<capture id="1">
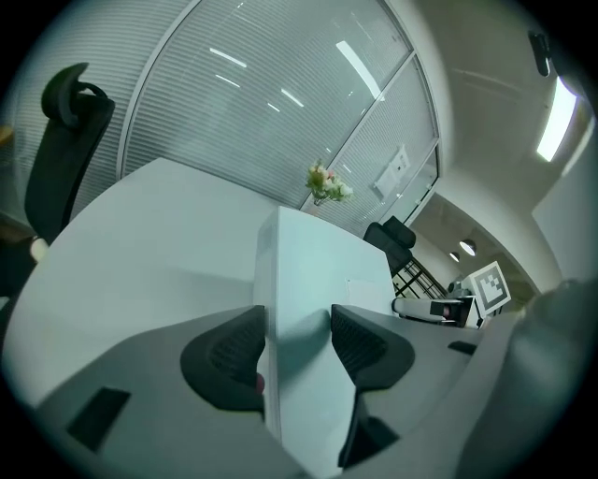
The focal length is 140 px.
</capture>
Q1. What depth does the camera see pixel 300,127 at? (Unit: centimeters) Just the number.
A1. 67

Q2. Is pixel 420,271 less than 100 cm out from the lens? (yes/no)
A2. No

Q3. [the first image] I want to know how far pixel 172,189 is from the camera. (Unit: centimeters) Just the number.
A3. 37

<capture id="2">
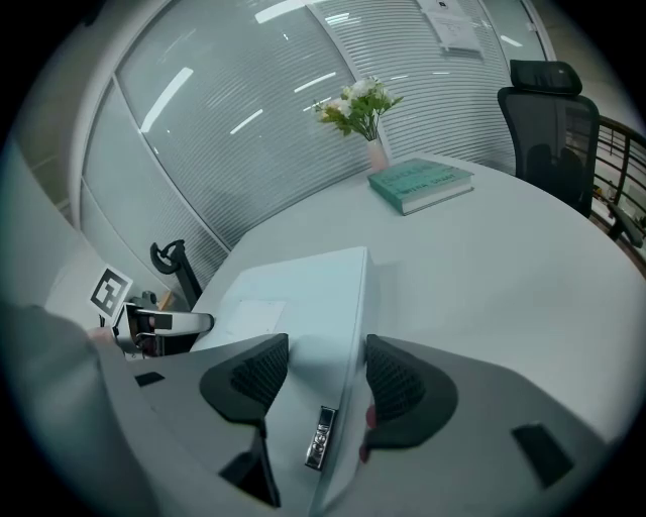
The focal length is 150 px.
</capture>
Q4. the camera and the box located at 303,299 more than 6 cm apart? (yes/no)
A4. Yes

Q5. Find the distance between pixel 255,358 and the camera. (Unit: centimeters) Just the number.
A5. 6

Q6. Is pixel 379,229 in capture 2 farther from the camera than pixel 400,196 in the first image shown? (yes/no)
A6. No

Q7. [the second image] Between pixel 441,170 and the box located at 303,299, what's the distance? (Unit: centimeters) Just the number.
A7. 39

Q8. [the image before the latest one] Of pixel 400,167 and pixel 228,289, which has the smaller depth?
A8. pixel 228,289

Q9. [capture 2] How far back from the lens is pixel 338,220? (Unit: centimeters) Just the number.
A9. 38

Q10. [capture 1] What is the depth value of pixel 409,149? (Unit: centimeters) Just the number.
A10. 108

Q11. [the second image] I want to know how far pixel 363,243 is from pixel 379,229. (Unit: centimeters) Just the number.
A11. 4

